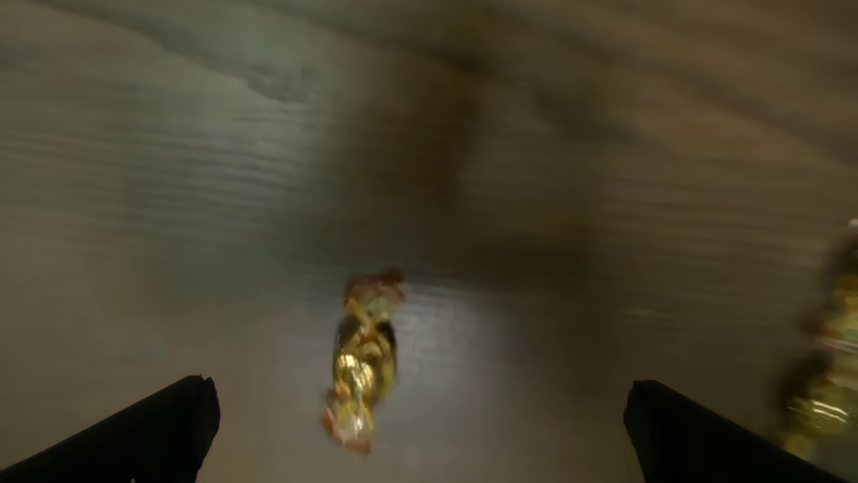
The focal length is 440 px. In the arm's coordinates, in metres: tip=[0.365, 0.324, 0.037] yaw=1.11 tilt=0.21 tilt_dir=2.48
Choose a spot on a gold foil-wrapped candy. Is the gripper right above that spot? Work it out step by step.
Gold foil-wrapped candy: at (363, 361)
Where the gripper would land: (423, 294)
Offset right in the picture ≈ -0.018 m
Offset up in the picture ≈ -0.017 m
Picture right, in the arm's axes = (cos(yaw), sin(yaw)) = (cos(1.11), sin(1.11)) = (0.445, 0.896)
Picture up, in the arm's axes = (-sin(yaw), cos(yaw)) = (-0.896, 0.445)
Move = offset right × picture right + offset up × picture up = -0.018 × (0.445, 0.896) + (-0.017) × (-0.896, 0.445) = (0.007, -0.024) m
Goal = tip + move = (0.365, 0.324) + (0.007, -0.024) = (0.372, 0.300) m
Distance to move = √(0.007² + (-0.024)²) = 0.025 m
Lined up (within 0.02 m)? 0.025 ≥ 0.02, so no
